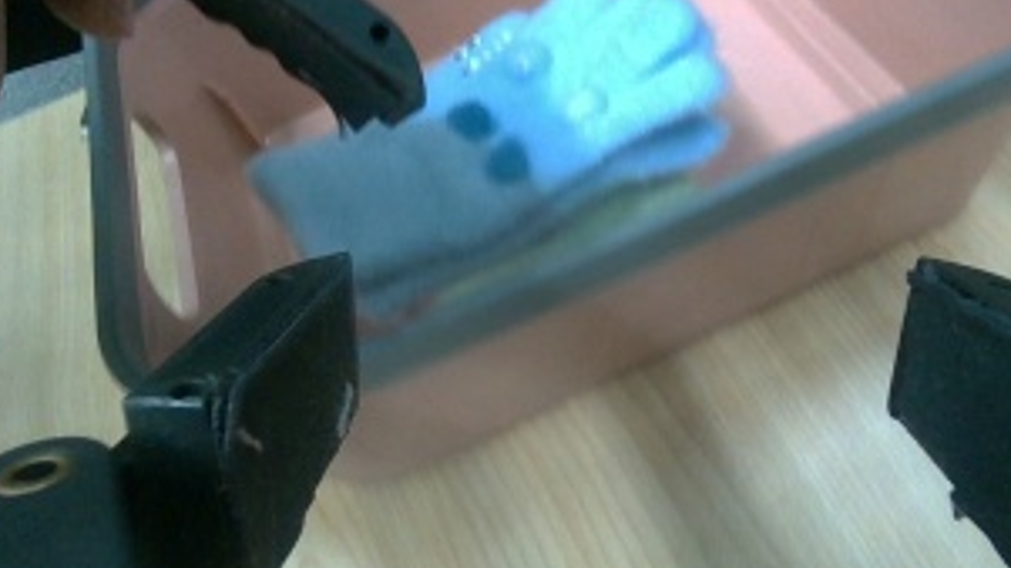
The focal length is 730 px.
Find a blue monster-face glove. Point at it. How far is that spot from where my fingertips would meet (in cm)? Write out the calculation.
Where the fingertips would meet: at (610, 310), depth ≈ 11.2 cm
Blue monster-face glove: at (576, 92), depth ≈ 20.7 cm
Forward = object depth - fingertip depth = 20.7 - 11.2 = 9.5 cm
Right of the fingertips ≈ -0.2 cm
Down from the fingertips ≈ -5.6 cm
Distance = sqrt(forward^2 + right^2 + down^2) = sqrt(9.5^2 + (-0.2)^2 + (-5.6)^2) = 11.0 cm
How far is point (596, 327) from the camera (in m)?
0.198
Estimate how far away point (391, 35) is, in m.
0.111
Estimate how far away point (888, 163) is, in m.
0.190
